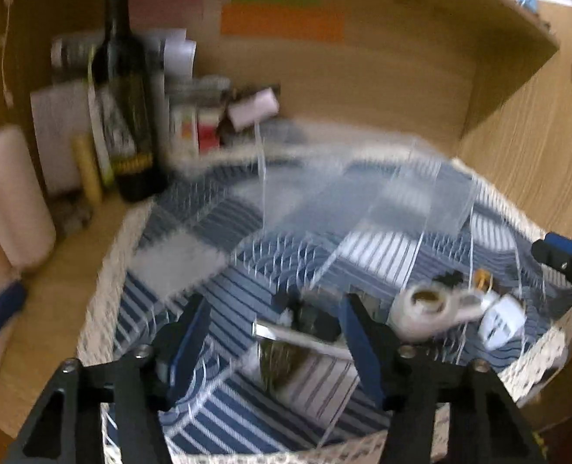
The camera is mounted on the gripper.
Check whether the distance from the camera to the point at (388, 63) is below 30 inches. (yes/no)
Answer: yes
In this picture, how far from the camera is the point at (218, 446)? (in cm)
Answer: about 11.0 centimetres
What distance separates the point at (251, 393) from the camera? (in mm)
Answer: about 141 millimetres
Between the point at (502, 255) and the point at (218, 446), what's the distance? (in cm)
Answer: about 37.3 centimetres
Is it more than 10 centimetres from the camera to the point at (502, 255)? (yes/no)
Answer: yes
